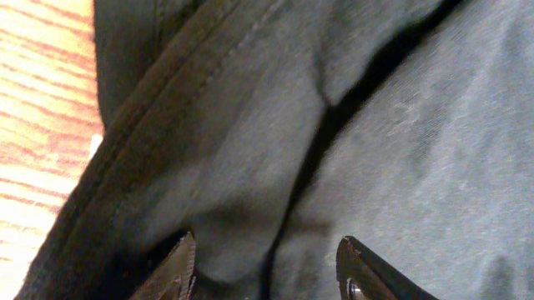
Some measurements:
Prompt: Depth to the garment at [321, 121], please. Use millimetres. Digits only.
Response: 112

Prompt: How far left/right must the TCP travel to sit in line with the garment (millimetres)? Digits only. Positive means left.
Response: -23

